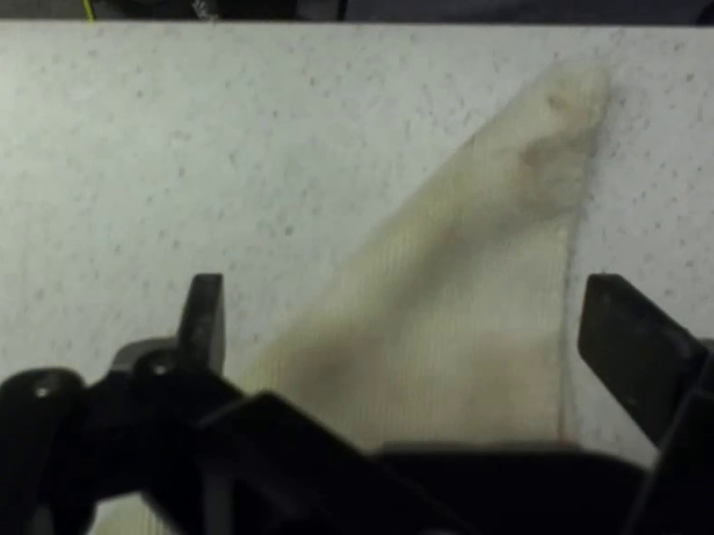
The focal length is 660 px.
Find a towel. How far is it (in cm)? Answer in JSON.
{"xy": [469, 327], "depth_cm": 21.4}
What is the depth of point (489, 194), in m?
0.218
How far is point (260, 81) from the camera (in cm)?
22.3
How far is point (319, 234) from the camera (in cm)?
21.7
